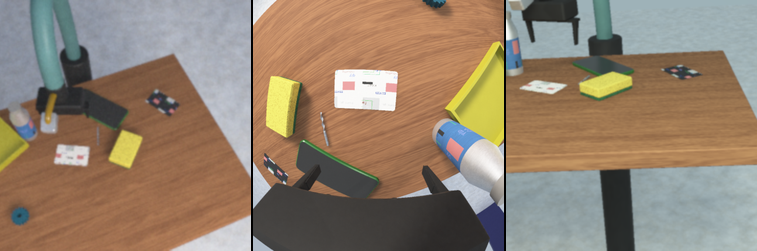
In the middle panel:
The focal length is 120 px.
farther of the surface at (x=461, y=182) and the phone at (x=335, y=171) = The surface at (x=461, y=182)
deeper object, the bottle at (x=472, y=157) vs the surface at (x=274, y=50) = The surface at (x=274, y=50)
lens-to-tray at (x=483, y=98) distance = 15.2 cm
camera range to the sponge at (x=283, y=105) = 14.1 cm
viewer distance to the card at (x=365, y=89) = 15.8 cm
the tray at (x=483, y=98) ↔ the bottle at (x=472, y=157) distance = 14.0 cm
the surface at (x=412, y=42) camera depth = 13.7 cm
